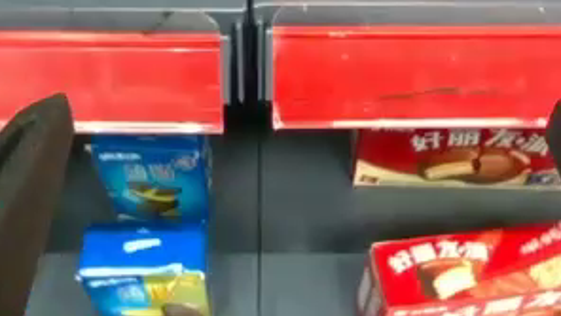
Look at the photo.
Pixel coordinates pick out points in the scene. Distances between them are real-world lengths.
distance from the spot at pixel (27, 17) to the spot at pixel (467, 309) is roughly 0.406m
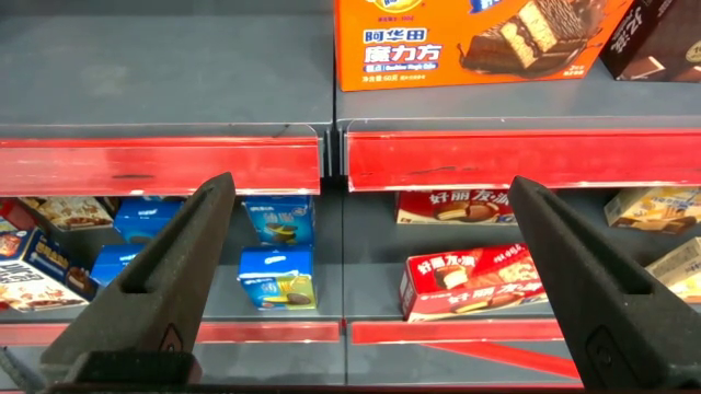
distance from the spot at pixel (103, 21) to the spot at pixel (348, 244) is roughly 0.457m
